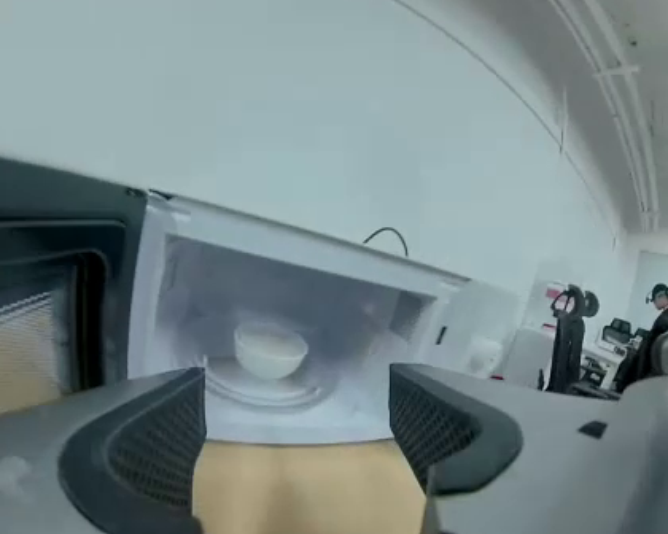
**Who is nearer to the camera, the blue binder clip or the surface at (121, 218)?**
I can't tell, because I don't see any blue binder clip.

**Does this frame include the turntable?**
yes

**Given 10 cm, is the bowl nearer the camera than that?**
no

